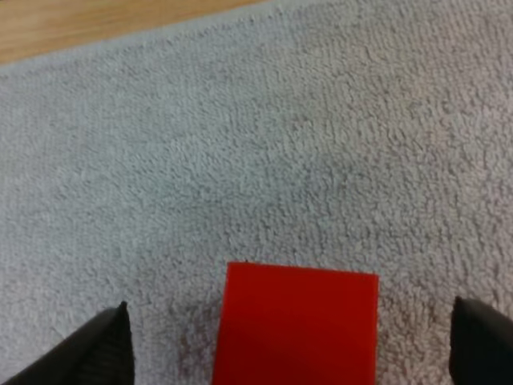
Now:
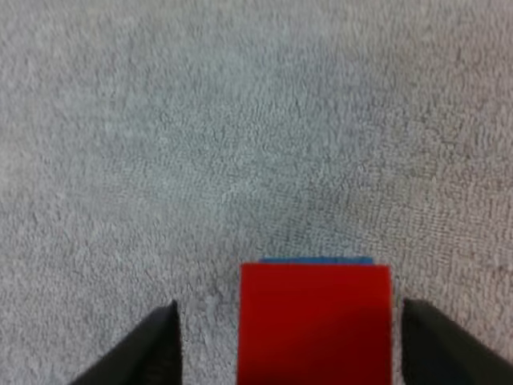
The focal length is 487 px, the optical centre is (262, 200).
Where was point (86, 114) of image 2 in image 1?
out of view
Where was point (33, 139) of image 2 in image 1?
out of view
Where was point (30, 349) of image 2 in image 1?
out of view
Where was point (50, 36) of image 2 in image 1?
out of view
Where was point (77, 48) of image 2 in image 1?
out of view
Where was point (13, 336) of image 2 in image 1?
out of view
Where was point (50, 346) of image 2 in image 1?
out of view
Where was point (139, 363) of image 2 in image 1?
on the gripper
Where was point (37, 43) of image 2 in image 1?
out of view
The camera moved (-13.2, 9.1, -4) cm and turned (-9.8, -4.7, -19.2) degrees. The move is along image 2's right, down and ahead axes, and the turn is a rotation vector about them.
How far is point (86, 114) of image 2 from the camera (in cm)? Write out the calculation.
Same point in image 1: out of view, so can't triangulate
Depth by eye ~ 24.1 cm
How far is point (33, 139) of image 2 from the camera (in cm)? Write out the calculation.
Same point in image 1: out of view, so can't triangulate
Depth by eye ~ 24.3 cm
